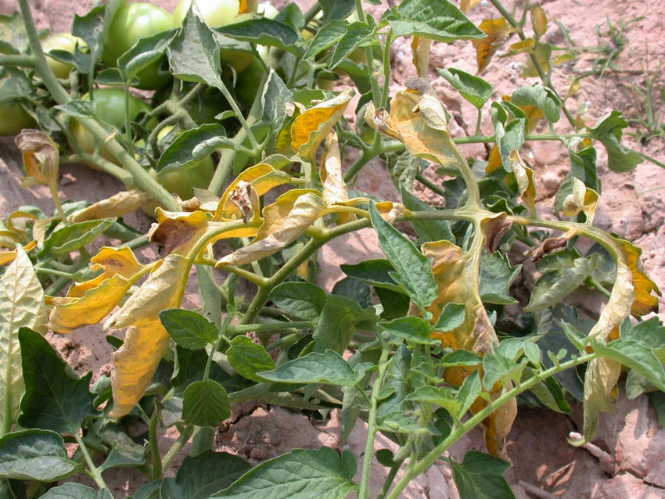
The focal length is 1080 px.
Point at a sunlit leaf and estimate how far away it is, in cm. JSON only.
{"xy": [317, 124], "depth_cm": 70.2}
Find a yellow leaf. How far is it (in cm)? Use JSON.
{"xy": [279, 227], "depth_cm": 64.3}
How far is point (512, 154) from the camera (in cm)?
68.8
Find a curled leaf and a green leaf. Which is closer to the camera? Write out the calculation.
Curled leaf: pixel (38, 157), depth ≈ 84.2 cm
Green leaf: pixel (406, 261), depth ≈ 61.3 cm
Depths: 61.3 < 84.2
Answer: green leaf
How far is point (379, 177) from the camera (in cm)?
105.0
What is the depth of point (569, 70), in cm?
110.9
